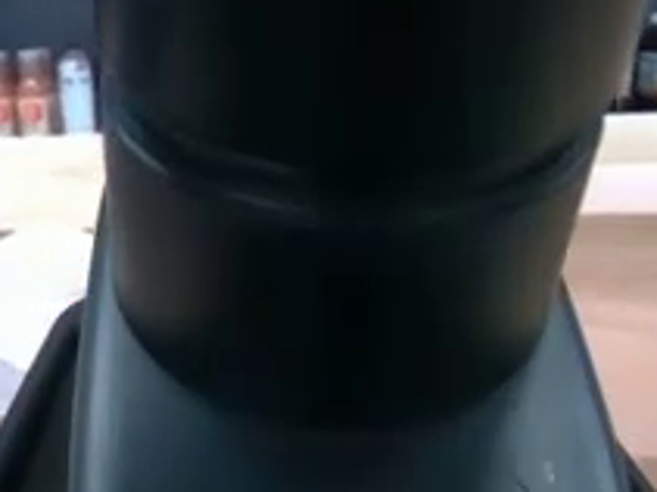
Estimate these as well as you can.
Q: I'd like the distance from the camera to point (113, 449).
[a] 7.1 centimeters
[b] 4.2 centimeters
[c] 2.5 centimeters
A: a
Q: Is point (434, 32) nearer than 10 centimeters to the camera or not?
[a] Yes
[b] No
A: a
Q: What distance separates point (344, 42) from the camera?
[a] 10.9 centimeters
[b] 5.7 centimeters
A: b
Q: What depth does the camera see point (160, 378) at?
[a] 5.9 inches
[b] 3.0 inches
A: b
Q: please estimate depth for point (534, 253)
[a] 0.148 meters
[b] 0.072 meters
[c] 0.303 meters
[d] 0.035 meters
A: b
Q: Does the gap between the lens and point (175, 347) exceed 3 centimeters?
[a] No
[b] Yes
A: b
